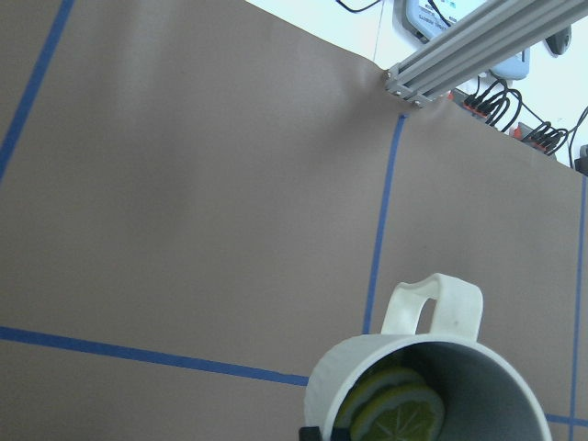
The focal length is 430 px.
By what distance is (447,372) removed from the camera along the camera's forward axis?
0.22 meters

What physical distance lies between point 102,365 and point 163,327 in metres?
0.06

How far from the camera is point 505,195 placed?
658mm

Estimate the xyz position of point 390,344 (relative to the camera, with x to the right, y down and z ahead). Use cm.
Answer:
(4.0, 5.0, 17.7)

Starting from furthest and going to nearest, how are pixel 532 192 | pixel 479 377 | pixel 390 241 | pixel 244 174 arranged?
pixel 532 192, pixel 390 241, pixel 244 174, pixel 479 377

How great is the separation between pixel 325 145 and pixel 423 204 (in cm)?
16.3

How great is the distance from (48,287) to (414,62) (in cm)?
44.2

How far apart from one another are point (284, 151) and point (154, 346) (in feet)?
0.81

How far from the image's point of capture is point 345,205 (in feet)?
1.70

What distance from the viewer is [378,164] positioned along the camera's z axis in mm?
550

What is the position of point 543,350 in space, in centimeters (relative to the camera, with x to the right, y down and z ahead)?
(38.1, 19.5, 65.2)

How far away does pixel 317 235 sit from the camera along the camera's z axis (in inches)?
19.48

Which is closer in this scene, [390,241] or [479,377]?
[479,377]

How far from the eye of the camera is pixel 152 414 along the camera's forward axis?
0.39 m

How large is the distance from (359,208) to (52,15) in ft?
1.23

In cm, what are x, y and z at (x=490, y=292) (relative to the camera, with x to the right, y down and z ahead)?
(28.1, 10.0, 61.4)

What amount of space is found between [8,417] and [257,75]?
401mm

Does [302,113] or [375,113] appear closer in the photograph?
[302,113]

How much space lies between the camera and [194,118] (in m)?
0.45

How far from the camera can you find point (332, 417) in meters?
0.16

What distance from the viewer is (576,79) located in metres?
0.98

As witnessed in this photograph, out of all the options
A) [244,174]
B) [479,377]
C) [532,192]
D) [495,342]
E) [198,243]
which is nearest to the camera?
[479,377]

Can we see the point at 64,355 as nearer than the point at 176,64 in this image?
Yes
